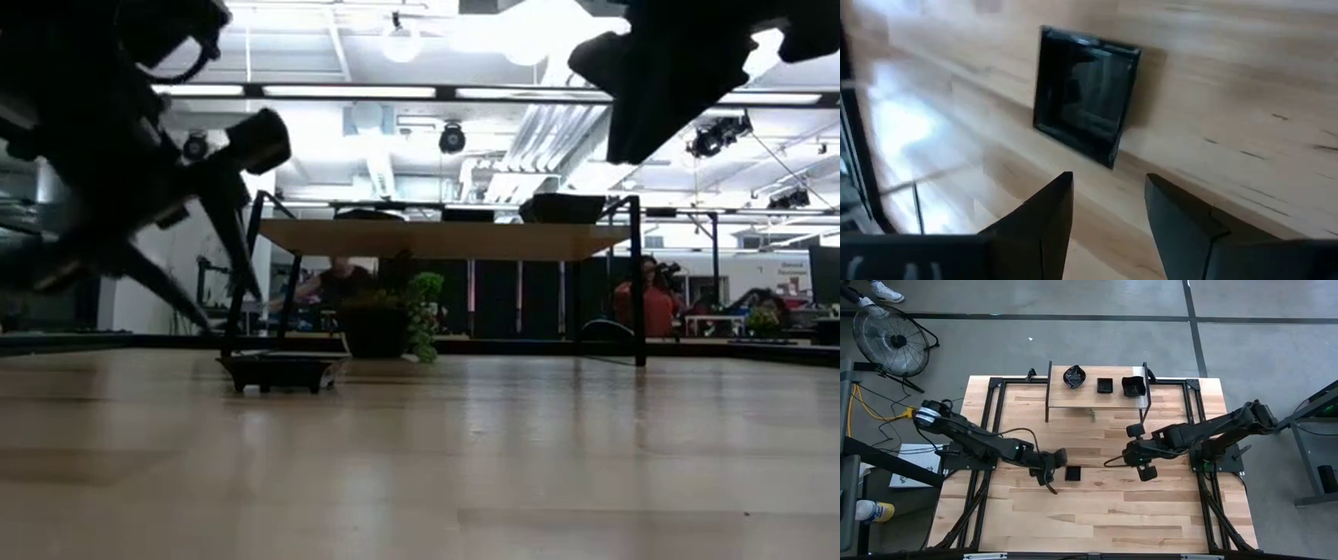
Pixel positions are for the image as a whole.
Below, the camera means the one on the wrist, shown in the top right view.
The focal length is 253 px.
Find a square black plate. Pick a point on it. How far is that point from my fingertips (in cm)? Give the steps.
Where the fingertips would meet: at (1114, 186), depth ≈ 11.0 cm
Square black plate: at (1085, 92), depth ≈ 14.7 cm
Forward = object depth - fingertip depth = 14.7 - 11.0 = 3.7 cm
Right of the fingertips ≈ -1.3 cm
Down from the fingertips ≈ -4.8 cm
Distance = √(forward² + right² + down²) = √(3.7² + (-1.3)² + (-4.8)²) = 6.2 cm
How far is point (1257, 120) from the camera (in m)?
0.104
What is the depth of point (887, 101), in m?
0.400
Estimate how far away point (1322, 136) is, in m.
0.093
